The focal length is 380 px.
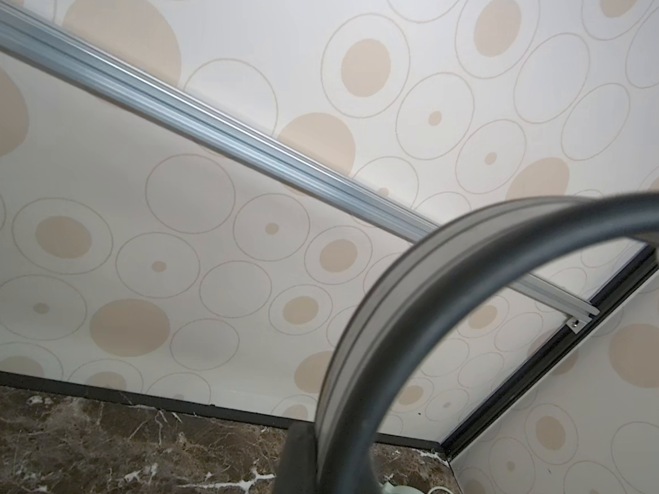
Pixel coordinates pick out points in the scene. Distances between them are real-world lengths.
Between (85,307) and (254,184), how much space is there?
0.921ft

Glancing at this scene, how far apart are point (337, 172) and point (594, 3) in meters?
0.353

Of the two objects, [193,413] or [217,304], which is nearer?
[217,304]

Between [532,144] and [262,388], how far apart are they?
0.570 metres

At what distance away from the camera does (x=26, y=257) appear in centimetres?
44.9

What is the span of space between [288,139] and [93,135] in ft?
0.682

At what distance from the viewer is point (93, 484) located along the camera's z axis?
46.9 cm

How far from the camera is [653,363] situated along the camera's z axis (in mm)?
681

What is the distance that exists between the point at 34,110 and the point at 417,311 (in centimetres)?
45.6

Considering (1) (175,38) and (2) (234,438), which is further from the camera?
(2) (234,438)

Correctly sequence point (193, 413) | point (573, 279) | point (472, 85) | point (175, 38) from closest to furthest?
1. point (175, 38)
2. point (472, 85)
3. point (193, 413)
4. point (573, 279)

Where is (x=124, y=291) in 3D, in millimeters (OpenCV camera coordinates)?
(-278, 56, 510)

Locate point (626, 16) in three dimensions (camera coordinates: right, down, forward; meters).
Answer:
(0.362, -0.264, 0.459)

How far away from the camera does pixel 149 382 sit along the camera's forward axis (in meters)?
0.605

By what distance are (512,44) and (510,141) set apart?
4.76 inches

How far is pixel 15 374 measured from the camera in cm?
52.1

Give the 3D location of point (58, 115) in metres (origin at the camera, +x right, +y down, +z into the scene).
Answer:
(-0.277, -0.126, 0.375)

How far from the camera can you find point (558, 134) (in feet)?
1.743

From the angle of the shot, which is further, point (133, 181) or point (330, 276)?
point (330, 276)

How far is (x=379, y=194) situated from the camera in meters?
0.500

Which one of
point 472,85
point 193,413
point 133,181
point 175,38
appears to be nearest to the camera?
point 175,38

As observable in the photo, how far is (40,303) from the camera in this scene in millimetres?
486

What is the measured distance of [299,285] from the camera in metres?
0.579
